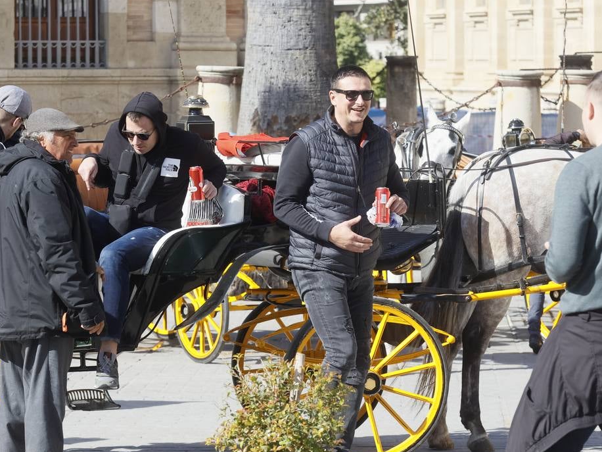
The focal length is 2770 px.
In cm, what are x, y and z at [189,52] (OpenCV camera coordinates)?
(-154, -239, 3837)

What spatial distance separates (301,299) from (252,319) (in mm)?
2274

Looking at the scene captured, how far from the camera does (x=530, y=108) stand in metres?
36.9

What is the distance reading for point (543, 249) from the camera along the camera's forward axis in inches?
632

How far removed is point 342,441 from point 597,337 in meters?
2.10

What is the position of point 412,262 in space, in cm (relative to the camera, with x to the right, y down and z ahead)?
(65, 21, 1619)

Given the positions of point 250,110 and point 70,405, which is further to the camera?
point 250,110

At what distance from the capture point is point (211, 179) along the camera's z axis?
15.1 m

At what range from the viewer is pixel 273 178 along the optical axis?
52.3 feet

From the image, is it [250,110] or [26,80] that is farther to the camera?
[26,80]

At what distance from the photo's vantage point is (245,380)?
436 inches

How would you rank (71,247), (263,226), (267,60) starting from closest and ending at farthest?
(71,247)
(263,226)
(267,60)

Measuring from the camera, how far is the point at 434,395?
49.9 feet

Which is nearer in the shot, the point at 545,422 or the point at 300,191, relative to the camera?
the point at 545,422

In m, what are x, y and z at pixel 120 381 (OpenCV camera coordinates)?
(-1.33, 1.15, 20.44)

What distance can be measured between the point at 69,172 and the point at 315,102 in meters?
12.8

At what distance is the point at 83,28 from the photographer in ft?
126

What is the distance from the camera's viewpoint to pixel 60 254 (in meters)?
13.0

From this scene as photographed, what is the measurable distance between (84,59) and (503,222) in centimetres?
2265

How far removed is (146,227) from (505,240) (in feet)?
8.11

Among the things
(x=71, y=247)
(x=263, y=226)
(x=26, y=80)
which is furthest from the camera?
(x=26, y=80)

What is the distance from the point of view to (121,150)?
15.2 metres

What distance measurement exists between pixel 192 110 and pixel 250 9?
20.6 ft
